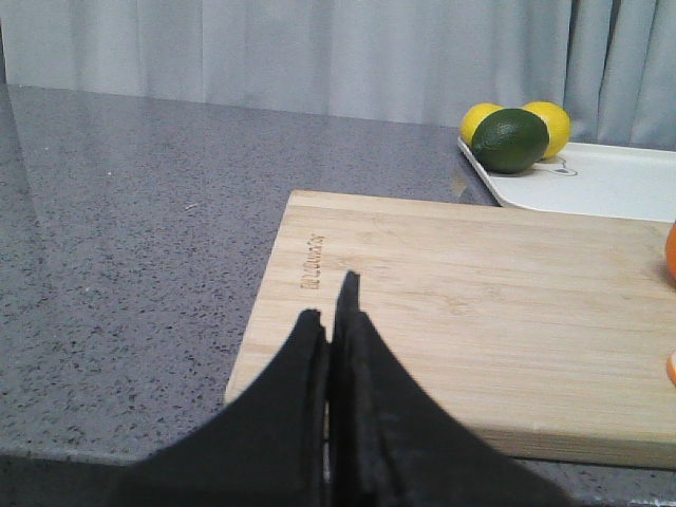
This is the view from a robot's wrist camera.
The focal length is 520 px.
[request] How much greater is the camera distance to point (50,153) than to point (191,380)? Roughly is fine.
[reply] 27 cm
[request] Guess how far point (619,83) is from the lens. Roughly is fine.
[reply] 74 cm
[request] Guess how far point (481,424) is from the lens. Roughly is fine.
[reply] 20 cm
